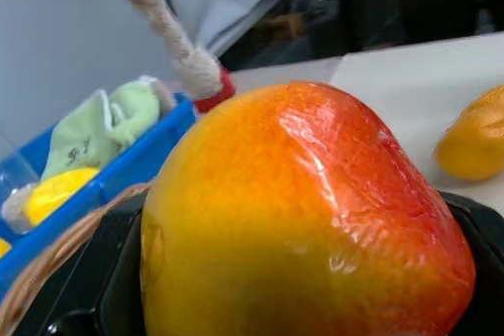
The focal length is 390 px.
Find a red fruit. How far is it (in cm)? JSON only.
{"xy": [298, 240], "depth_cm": 5.9}
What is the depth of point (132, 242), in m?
0.073
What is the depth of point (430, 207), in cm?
6.9
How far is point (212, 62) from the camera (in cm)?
20.1
